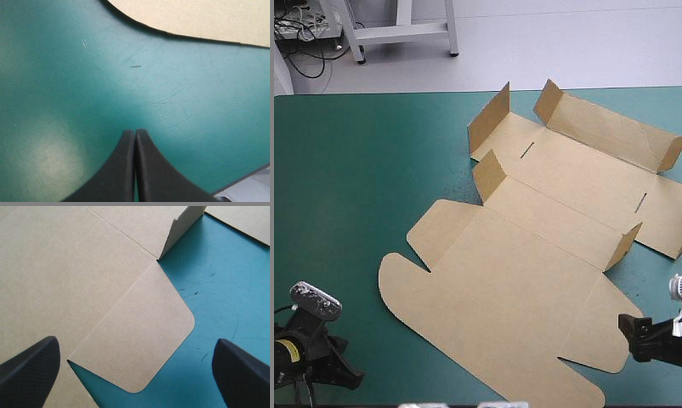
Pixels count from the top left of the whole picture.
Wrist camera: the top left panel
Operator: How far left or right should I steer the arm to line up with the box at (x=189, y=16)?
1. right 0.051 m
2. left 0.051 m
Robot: 1
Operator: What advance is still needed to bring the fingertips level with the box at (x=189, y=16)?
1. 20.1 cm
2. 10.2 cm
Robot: 2
